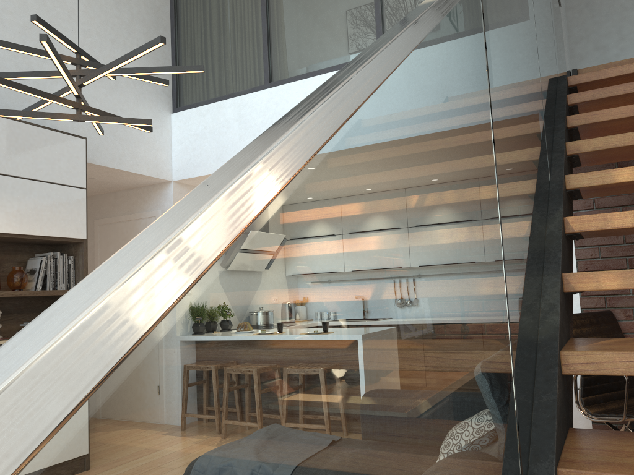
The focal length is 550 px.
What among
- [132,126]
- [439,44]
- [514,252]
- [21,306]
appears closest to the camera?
[439,44]

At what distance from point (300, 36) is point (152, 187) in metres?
2.14

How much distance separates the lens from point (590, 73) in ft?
9.27

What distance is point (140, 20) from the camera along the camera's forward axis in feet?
17.6

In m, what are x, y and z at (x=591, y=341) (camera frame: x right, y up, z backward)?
(0.68, -0.26, -1.36)

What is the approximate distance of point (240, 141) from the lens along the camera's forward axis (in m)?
5.17

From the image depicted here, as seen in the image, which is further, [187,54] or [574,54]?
[574,54]

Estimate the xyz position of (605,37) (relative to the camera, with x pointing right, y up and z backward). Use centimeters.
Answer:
(392, 272, -746)

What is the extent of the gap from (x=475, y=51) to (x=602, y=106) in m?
2.14

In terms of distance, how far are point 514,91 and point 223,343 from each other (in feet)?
3.97

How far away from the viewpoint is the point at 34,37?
4.32 meters

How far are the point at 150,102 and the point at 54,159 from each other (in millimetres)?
1613

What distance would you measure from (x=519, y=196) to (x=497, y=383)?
52 cm

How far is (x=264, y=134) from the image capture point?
0.33 m

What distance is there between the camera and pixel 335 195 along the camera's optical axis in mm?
382

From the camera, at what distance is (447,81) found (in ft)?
2.31

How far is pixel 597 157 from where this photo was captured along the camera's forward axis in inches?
87.7

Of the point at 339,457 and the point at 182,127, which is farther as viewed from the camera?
the point at 182,127

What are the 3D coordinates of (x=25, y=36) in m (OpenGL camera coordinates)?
(-2.25, 1.56, -4.25)

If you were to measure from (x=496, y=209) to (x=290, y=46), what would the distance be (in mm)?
4478

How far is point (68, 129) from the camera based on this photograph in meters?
4.51

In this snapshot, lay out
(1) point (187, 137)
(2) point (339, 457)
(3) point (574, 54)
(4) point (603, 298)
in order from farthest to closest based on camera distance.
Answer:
1. (3) point (574, 54)
2. (1) point (187, 137)
3. (4) point (603, 298)
4. (2) point (339, 457)

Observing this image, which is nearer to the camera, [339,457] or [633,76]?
[339,457]
